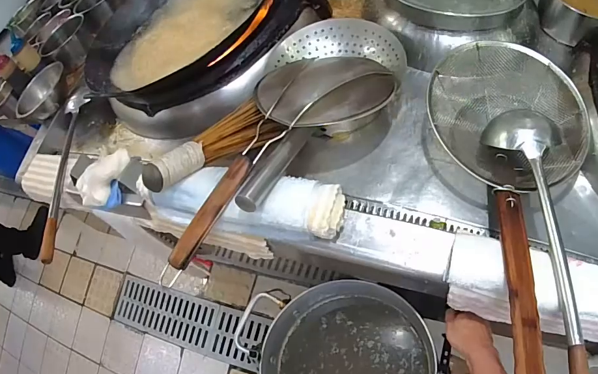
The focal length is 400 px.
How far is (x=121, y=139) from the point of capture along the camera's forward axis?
2.941ft

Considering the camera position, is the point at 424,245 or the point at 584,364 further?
the point at 424,245

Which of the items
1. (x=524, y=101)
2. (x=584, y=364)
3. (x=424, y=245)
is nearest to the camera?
(x=584, y=364)

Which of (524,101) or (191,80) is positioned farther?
(191,80)

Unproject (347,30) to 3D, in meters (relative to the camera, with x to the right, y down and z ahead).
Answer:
(0.081, -0.323, 0.769)

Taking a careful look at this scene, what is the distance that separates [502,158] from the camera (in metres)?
0.61

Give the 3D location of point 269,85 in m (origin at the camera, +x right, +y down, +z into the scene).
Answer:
(-0.056, -0.176, 0.680)

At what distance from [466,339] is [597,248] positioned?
11.52 inches

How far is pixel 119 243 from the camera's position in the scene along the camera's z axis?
5.421 ft

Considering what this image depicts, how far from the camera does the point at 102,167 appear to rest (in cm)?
68.2

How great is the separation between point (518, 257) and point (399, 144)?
317 millimetres

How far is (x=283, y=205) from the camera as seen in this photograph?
1.838 feet

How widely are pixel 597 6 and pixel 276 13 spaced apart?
2.297 ft

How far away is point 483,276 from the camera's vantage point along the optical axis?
0.47m

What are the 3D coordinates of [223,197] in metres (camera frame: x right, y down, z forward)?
(-0.110, 0.012, 0.577)

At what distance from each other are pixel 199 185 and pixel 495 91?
1.764 ft

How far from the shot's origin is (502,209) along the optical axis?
52.4 centimetres

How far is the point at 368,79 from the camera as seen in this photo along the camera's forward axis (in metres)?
0.66

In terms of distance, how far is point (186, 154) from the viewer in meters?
0.61

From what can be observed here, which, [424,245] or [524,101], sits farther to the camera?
[524,101]

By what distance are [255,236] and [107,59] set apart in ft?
2.01

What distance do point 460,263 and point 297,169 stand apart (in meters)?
0.37

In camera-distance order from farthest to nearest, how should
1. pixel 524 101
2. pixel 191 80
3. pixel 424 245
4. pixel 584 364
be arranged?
pixel 191 80
pixel 524 101
pixel 424 245
pixel 584 364
